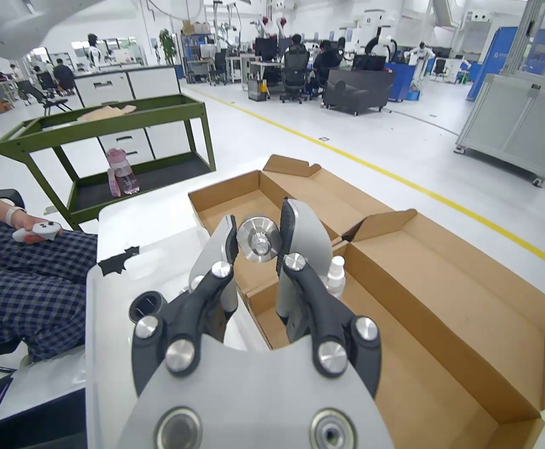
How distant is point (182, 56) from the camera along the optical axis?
17.187 feet

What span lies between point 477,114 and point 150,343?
3.366 metres

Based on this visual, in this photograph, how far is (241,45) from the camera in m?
5.190

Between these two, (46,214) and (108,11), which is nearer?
(46,214)

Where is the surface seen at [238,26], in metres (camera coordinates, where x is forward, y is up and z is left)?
(5.461, 5.385, 0.723)

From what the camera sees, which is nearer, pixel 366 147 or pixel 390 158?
pixel 390 158

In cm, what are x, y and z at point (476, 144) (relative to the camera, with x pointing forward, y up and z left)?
(216.0, 85.4, -250.1)

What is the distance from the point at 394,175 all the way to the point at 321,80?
3.346 meters

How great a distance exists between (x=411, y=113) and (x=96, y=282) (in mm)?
5115

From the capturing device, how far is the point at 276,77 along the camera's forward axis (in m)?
4.385

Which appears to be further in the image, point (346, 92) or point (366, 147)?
point (346, 92)

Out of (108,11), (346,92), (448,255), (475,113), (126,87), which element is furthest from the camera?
(108,11)

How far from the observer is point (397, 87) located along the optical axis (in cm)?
396.5

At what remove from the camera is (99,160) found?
227.8 cm

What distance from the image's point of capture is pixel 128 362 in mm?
305

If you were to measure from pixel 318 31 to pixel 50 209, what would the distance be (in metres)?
7.274

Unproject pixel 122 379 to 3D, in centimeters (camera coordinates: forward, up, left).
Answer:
(28.6, -24.3, 21.0)

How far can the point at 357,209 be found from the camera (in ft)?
1.848

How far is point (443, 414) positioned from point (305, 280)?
1.167 ft

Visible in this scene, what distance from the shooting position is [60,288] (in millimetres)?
503

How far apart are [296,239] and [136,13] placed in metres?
7.653

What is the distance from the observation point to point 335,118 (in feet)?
10.869

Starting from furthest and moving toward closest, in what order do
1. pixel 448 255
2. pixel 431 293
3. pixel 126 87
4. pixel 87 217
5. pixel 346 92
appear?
1. pixel 346 92
2. pixel 126 87
3. pixel 87 217
4. pixel 448 255
5. pixel 431 293
